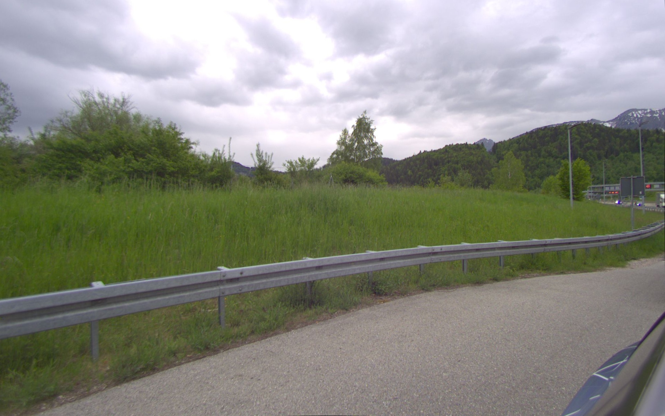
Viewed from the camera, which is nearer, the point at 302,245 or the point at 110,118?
the point at 302,245

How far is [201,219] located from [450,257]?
5.14 m

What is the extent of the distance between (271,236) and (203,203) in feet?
5.88

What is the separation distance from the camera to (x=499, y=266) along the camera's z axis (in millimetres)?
7805

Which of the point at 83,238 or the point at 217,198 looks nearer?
the point at 83,238

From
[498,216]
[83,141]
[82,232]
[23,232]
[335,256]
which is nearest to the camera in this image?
[23,232]

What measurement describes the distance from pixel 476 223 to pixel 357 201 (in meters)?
4.02

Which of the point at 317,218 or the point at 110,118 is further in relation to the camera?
the point at 110,118

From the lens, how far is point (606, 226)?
50.5 feet

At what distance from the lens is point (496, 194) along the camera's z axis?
30.7 meters

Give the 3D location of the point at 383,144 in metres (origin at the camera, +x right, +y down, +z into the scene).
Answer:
(7.31, -7.52, 45.29)

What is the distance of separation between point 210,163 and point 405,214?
29.9 feet

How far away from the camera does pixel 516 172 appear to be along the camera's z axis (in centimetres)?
5768

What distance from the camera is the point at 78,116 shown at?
12.4 metres

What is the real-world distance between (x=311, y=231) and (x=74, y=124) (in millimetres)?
10052

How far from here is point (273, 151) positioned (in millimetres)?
17064

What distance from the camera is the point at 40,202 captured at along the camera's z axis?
6371 mm

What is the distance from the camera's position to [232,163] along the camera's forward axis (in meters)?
17.7

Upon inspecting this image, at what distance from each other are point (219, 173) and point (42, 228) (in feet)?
30.5

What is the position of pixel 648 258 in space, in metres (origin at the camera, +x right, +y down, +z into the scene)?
(10.02, 1.63, 10.73)

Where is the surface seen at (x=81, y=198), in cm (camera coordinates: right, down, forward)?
(-514, -12, 719)

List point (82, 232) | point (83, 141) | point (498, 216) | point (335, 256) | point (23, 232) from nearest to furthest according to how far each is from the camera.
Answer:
1. point (23, 232)
2. point (82, 232)
3. point (335, 256)
4. point (83, 141)
5. point (498, 216)

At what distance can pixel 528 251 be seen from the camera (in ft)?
26.2
